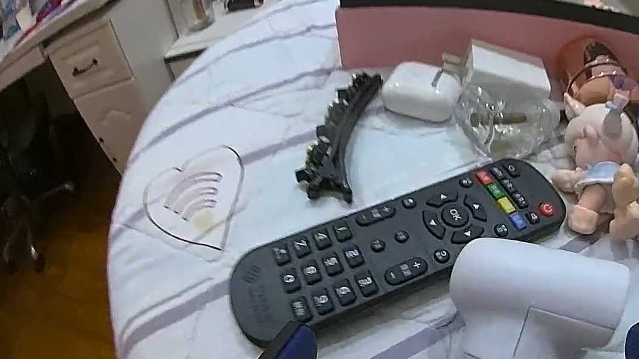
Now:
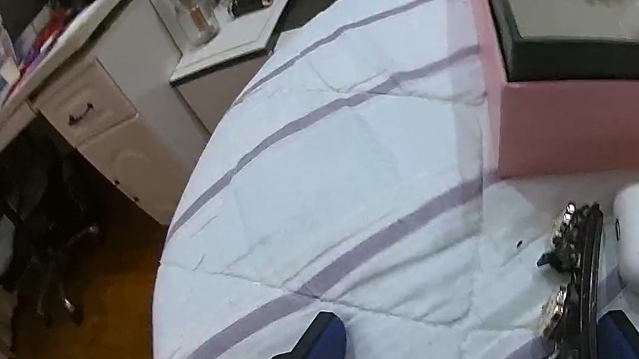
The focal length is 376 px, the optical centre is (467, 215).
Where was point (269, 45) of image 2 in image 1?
hidden
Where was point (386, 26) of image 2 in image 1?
[317, 5]
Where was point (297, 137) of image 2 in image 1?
[249, 50]
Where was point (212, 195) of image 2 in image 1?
[196, 73]
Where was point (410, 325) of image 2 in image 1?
[271, 116]
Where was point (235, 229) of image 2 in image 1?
[204, 85]
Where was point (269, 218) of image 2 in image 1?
[223, 80]
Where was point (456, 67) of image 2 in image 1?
hidden
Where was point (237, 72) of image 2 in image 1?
hidden
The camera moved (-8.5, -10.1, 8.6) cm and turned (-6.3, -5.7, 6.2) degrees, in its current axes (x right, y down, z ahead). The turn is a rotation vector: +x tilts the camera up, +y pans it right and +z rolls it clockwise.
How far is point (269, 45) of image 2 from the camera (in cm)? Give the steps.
Match in image 1: hidden, so can't triangulate
Depth ≈ 68.5 cm
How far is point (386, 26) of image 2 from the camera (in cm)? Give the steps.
Match in image 1: (317, 5)
Lens distortion: too large to triangulate
Depth ≈ 18.9 cm
